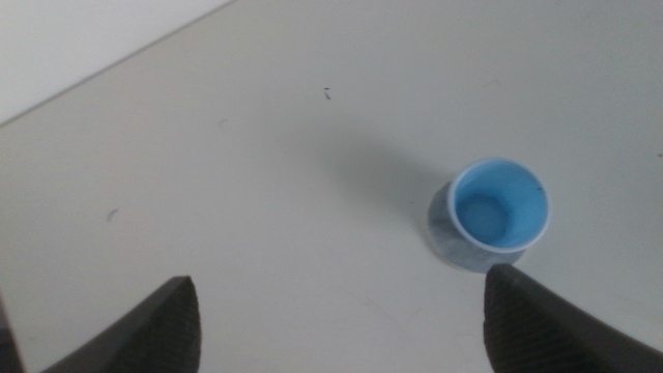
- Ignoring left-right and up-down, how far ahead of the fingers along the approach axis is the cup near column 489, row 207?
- 28.9 centimetres
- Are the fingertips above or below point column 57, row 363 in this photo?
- above
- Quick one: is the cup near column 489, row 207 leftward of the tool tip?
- no
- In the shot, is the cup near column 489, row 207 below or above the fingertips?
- above
